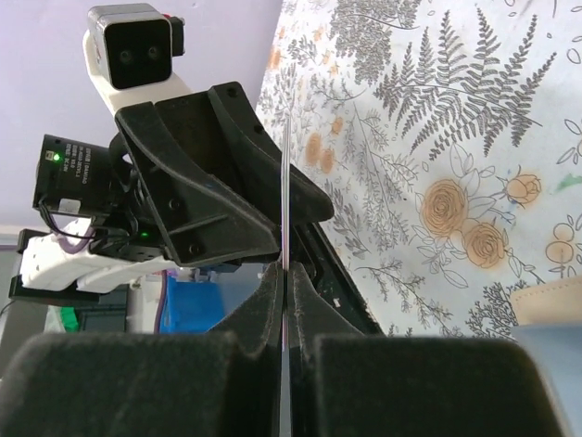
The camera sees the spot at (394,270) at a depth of 0.291 m.
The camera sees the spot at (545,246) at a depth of 0.186 m.
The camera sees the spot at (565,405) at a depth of 0.164 m.
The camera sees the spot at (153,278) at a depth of 0.844 m.
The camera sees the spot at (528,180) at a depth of 0.197 m.
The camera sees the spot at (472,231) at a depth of 0.227 m.
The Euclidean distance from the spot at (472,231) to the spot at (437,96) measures 0.102 m.
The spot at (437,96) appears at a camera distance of 0.261 m.
